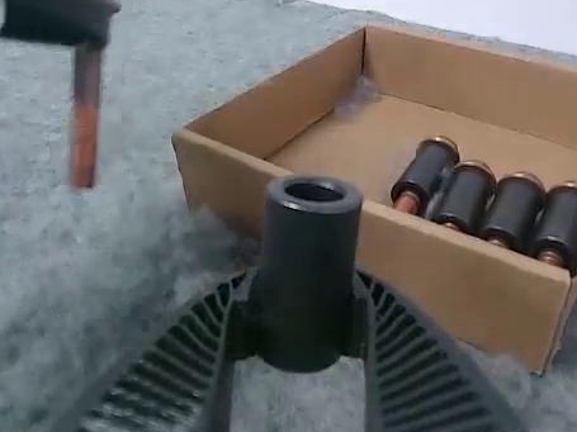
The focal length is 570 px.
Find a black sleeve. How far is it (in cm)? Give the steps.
Pixel: (306, 261)
Opposite edges: (295, 372), (311, 176)
Size in pixels = sqrt((311 - 295)^2 + (372 - 176)^2) = 197 px
Actual size ≈ 3.6 cm
Depth = focal length * actual size / size in pixels = 570 * 3.6 / 197 = 10.4 cm
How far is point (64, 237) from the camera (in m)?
0.230
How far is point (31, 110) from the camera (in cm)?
32.9
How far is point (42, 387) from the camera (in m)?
0.169
